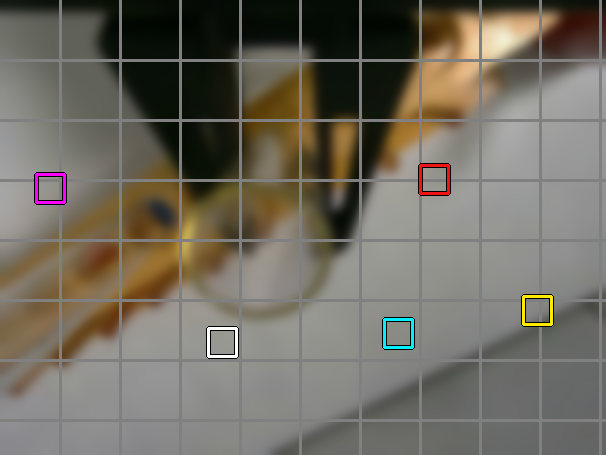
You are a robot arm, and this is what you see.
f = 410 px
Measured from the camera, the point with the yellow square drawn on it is twenty-seven centimetres away.
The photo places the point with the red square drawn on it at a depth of twenty-four centimetres.
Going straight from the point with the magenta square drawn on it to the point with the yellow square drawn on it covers thirty-two centimetres.
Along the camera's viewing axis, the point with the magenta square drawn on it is twenty-four centimetres out.
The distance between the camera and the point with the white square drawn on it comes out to twenty-eight centimetres.
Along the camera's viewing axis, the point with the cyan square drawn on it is twenty-seven centimetres out.
